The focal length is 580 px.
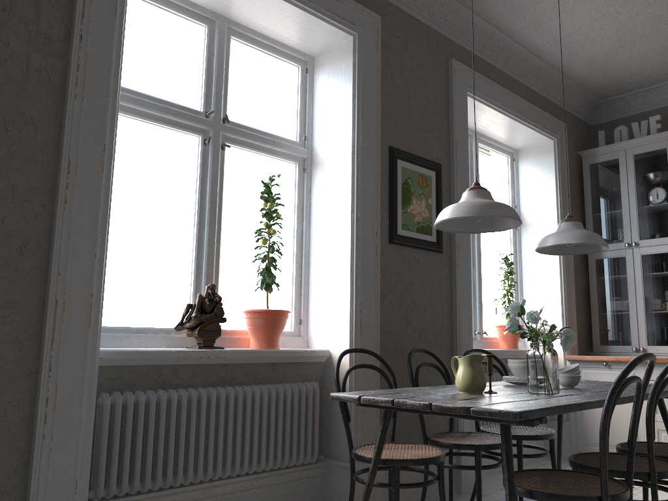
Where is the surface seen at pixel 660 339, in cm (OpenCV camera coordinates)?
(250, 74, 480)

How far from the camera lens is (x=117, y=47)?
7.92ft

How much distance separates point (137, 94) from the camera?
2.90m

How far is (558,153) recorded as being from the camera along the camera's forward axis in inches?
205

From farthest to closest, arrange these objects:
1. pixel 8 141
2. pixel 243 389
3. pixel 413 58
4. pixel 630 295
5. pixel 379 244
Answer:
1. pixel 630 295
2. pixel 413 58
3. pixel 379 244
4. pixel 243 389
5. pixel 8 141

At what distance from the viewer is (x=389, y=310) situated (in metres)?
3.45

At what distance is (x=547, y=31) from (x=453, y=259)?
1965 millimetres

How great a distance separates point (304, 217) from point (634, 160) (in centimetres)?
324

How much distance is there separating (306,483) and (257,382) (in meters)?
0.63

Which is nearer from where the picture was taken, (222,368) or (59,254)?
(59,254)

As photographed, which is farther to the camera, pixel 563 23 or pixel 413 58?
pixel 563 23

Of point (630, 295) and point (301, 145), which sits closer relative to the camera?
point (301, 145)

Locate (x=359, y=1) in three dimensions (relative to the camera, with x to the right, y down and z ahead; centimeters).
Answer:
(0, -153, 356)

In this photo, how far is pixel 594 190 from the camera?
5354 mm

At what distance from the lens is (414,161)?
375cm

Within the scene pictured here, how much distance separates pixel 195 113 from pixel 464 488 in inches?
110

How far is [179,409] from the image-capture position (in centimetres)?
262

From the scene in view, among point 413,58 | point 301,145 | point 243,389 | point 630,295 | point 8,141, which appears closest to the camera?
point 8,141

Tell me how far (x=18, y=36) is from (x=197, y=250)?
1.25m

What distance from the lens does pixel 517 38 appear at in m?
4.50

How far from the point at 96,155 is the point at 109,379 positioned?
3.12 feet

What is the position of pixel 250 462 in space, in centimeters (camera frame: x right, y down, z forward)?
(-53, 104, 283)

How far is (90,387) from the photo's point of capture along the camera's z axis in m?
2.20
